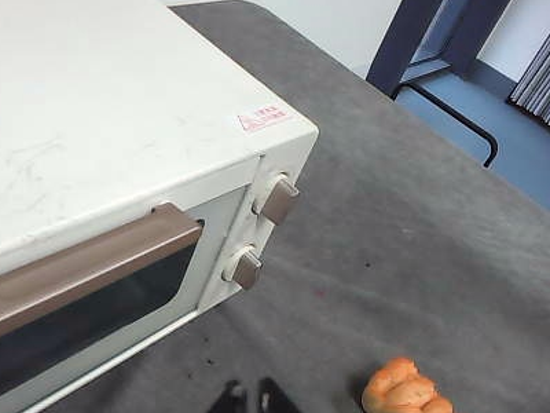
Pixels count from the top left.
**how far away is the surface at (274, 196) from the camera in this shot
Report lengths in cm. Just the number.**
45.4

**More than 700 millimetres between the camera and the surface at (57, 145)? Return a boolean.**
False

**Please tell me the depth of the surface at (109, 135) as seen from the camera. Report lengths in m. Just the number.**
0.358

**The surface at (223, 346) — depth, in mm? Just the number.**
540

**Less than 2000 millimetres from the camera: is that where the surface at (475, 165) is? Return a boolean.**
True

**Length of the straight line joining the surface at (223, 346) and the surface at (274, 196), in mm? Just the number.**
162

